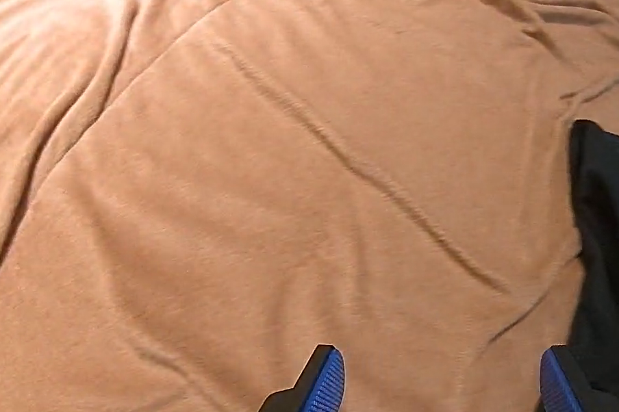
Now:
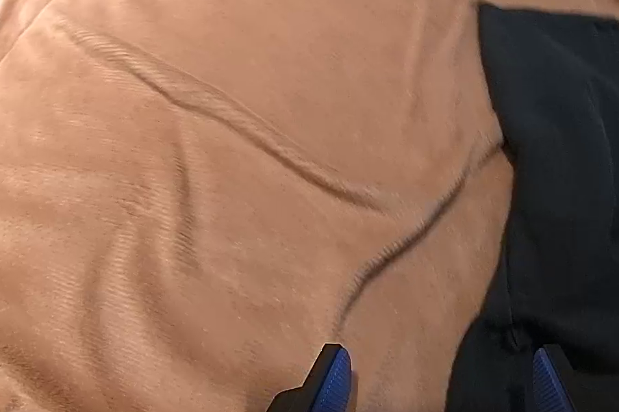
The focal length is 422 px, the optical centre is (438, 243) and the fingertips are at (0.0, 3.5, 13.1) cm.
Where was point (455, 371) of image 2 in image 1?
out of view
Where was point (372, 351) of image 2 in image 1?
[489, 392]
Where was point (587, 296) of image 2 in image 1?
out of view
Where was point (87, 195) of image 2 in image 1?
[268, 229]
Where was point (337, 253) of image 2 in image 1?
[473, 319]
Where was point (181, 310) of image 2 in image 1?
[356, 343]
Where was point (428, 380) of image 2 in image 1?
out of view
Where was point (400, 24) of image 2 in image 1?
[516, 134]
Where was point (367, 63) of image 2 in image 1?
[491, 167]
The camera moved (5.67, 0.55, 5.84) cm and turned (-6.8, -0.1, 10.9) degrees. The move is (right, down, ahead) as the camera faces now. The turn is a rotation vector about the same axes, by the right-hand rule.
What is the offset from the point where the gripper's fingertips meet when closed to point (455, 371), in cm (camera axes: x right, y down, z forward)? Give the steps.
Same point in image 1: out of view, so can't triangulate
Estimated depth ≈ 14.2 cm
Right of the camera = (x − centre x) × depth ÷ focal length = (455 − 438) × 14.2 ÷ 422 = 0.6 cm
Down from the camera = (y − centre y) × depth ÷ focal length = (371 − 243) × 14.2 ÷ 422 = 4.3 cm
Offset = (right, down, depth) − fingertips = (0.6, 4.3, 14.2) − (0.0, 3.5, 13.1) = (0.6, 0.8, 1.1) cm
Between the fingers? maybe
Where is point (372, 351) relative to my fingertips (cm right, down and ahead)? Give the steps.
Same point in image 1: (489, 392)
Lens distortion: small
Without the rotation = (489, 392) rotated by (6.8, 0.1, -10.9) degrees = (510, 326)
Shift in x = 510 − 372 = 138 px
Pixels from centre = 510 − 438 = 72 px
Depth = (focal length × move right − pixels from centre × move ahead) ÷ shift = (422 × 5.67 − 72 × 5.84) ÷ 138 = (2392.74 − 420.48) ÷ 138 = 1972.26 ÷ 138 = 14.3 cm
Right of the camera ≈ -2.3 cm
Down from the camera ≈ 3.8 cm
Offset = (right, down, depth) − fingertips = (-2.3, 3.8, 14.3) − (0.0, 3.5, 13.1) = (-2.3, 0.3, 1.2) cm
Between the fingers? maybe
